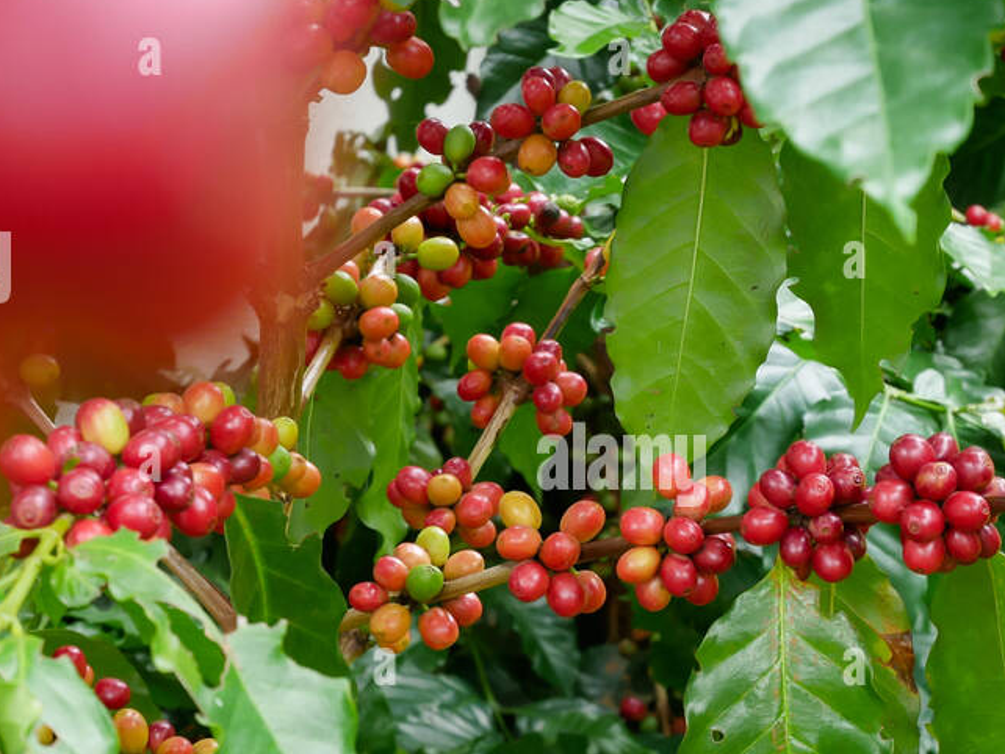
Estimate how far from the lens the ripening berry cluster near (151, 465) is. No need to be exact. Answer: 53 cm
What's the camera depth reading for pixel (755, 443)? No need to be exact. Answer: 88 cm
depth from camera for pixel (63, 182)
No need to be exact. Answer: 41 cm
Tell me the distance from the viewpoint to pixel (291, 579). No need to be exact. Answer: 66 cm
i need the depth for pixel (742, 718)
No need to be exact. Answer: 64 cm
